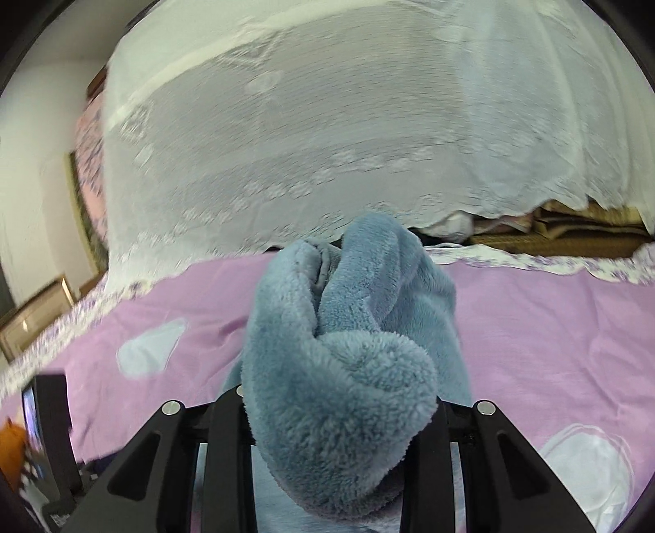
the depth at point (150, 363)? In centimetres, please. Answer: 29.7
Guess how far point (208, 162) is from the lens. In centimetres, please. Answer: 55.1
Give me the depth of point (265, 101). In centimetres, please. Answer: 46.4
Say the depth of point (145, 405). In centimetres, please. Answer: 22.8
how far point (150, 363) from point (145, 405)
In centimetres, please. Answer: 8.4
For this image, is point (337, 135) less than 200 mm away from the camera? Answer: No.
